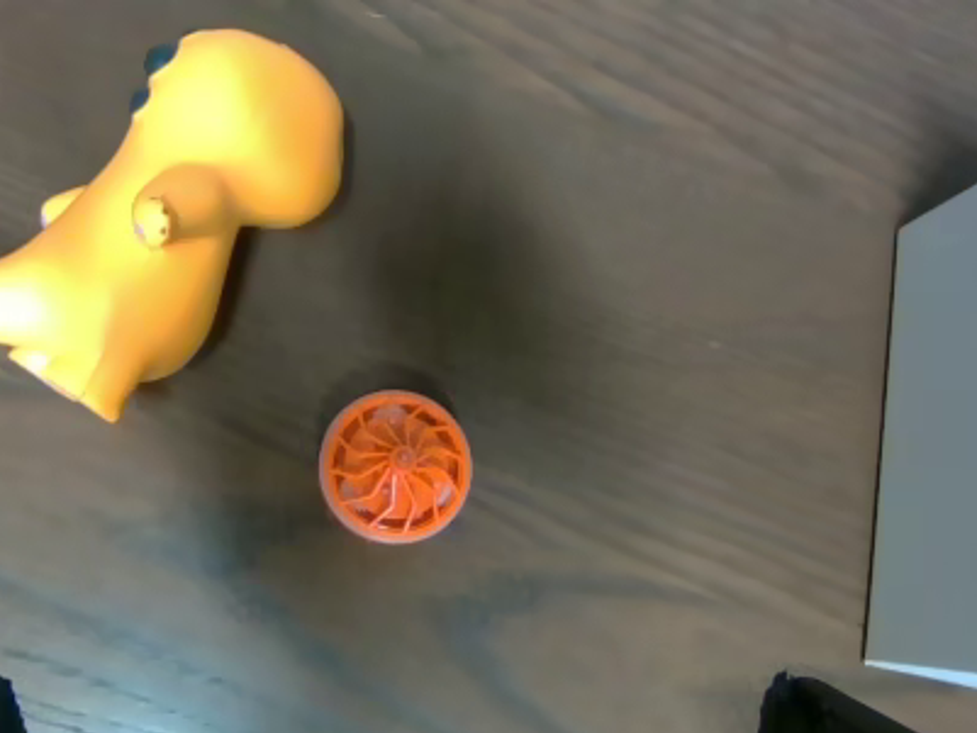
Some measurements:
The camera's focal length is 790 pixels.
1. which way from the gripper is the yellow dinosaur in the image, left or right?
left
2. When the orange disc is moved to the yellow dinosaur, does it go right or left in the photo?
left
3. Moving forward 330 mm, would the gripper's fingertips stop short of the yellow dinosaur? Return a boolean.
false
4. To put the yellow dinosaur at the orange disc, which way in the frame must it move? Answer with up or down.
down
